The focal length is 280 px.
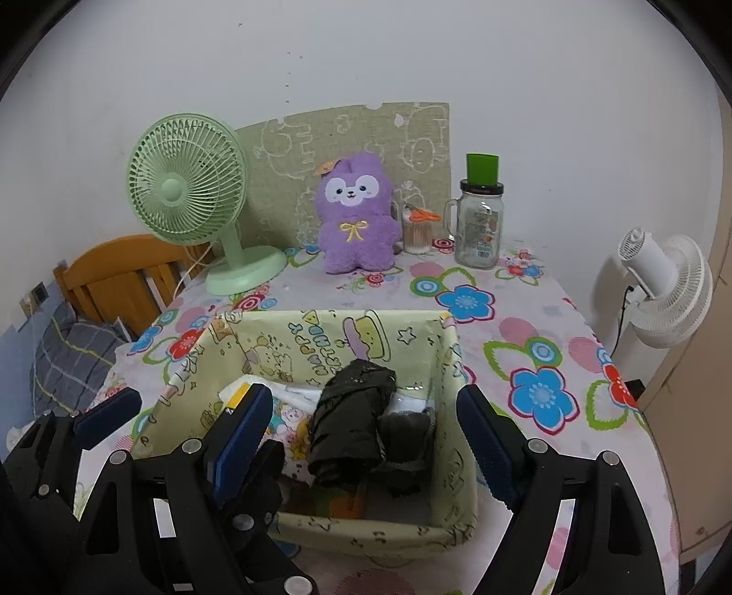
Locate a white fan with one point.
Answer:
(663, 293)

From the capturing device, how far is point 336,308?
0.39m

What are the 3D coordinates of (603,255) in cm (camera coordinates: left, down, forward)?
(-61.2, -14.9, 51.4)

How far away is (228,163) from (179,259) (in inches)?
15.39

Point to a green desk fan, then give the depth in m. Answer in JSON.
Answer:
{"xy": [186, 192], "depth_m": 0.309}

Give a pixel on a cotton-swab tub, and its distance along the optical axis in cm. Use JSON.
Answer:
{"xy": [417, 234], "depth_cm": 47.4}

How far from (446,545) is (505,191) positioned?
582mm

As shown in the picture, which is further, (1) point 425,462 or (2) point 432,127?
(2) point 432,127

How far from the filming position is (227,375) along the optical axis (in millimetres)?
219

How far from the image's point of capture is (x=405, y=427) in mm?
164

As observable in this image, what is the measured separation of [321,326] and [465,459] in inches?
5.55

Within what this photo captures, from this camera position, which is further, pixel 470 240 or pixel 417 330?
pixel 470 240

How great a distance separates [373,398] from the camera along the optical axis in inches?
6.34

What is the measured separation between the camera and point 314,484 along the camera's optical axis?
6.11 inches

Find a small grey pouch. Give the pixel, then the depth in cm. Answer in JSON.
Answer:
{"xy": [405, 433], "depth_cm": 16.2}

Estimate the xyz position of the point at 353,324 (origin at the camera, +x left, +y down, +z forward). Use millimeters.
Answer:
(8, 8, 205)

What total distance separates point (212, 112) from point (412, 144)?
0.42 m

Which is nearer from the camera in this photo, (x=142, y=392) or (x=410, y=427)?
(x=410, y=427)

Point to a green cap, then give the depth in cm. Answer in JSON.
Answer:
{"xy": [482, 169], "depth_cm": 35.0}

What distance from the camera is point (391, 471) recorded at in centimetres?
15.5

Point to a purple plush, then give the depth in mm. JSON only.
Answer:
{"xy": [354, 219], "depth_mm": 427}

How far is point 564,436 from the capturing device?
187 mm

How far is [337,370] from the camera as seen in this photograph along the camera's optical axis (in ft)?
0.76
